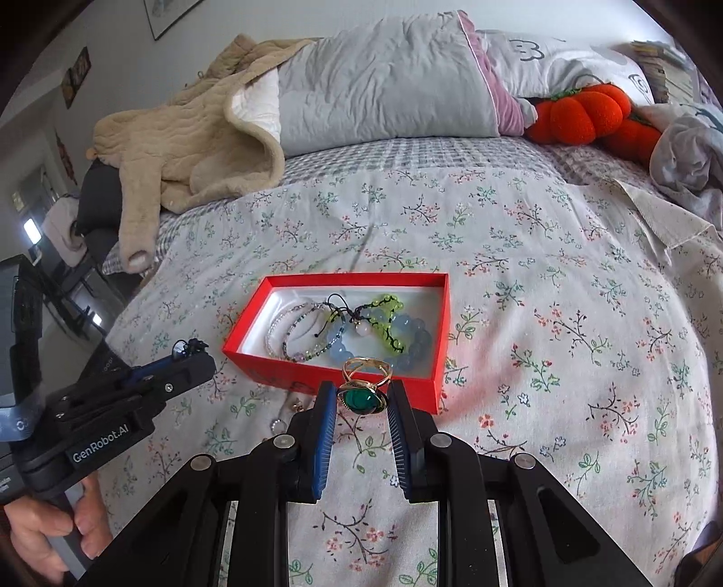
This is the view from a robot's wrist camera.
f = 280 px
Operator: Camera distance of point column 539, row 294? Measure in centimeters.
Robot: 23.3 centimeters
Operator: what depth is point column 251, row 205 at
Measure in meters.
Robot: 0.479 meters
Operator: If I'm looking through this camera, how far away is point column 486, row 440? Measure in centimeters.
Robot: 17.0 centimeters
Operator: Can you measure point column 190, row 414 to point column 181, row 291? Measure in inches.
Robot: 9.6 inches
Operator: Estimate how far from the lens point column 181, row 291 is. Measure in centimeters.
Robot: 39.7 centimeters
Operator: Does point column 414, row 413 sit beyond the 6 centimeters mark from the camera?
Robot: Yes
